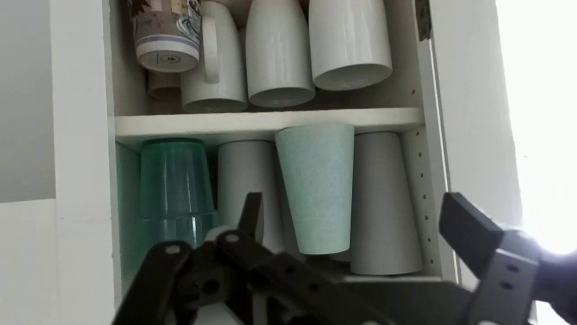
> How far is the blue cup near (x=318, y=189) from me, looking through this camera?
Roughly 12.9 inches.
> Find the distance between the cabinet shelf near (x=203, y=126) and the blue cup near (x=318, y=189).
Roughly 5.1 inches.
> Give me the depth of the cabinet shelf near (x=203, y=126).
Roughly 12.9 inches.
> How far back from the lens is point (x=460, y=289)?
Roughly 3.7 inches.
> How far from the camera would you say point (x=276, y=38) is?
Roughly 17.2 inches.
> Find the real distance, not the image one, between point (x=151, y=178) and point (x=349, y=212).
Roughly 8.1 inches.
> I'd like the distance from the camera to point (x=151, y=178).
Roughly 13.3 inches.
> Could you estimate how far point (x=299, y=147) is from the camera?
Roughly 13.1 inches.
